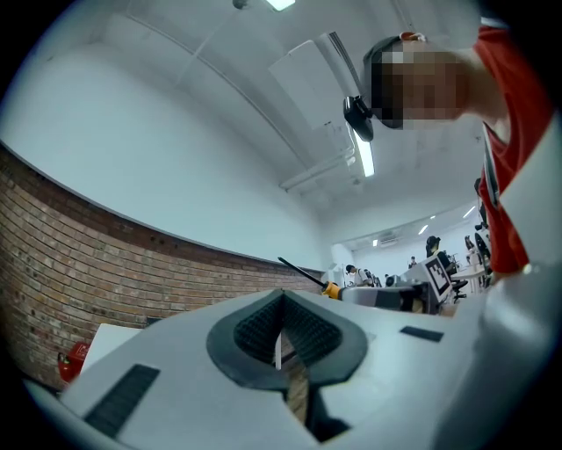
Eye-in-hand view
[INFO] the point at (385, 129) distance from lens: 1.70 meters.
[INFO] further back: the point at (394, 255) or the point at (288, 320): The point at (394, 255).
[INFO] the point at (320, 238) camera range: 3.36 meters.
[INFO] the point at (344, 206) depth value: 3.35 meters.
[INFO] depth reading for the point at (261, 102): 1.49 meters.
